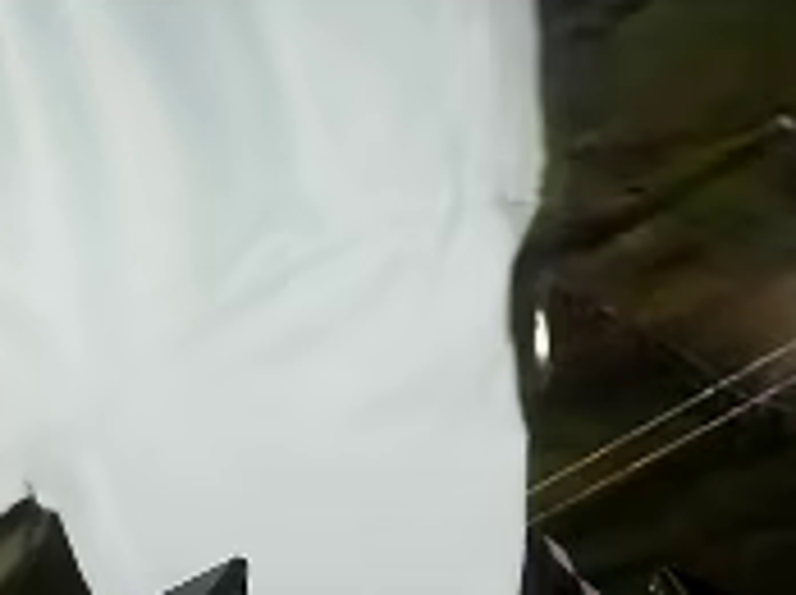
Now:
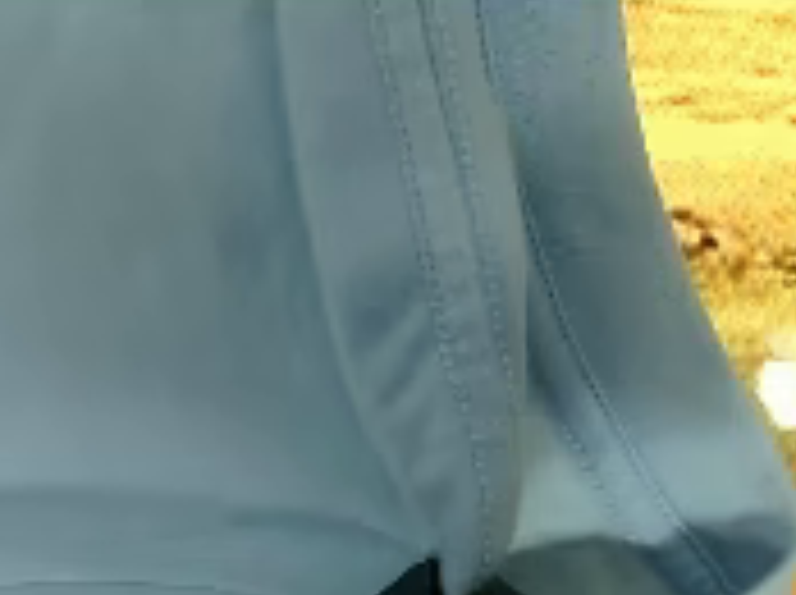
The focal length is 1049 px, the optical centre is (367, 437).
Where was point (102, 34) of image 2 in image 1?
out of view
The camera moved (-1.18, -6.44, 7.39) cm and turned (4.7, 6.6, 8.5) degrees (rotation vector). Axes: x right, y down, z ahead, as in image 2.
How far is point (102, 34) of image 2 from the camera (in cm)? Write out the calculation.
Same point in image 1: out of view, so can't triangulate
Estimated depth ≈ 15.6 cm
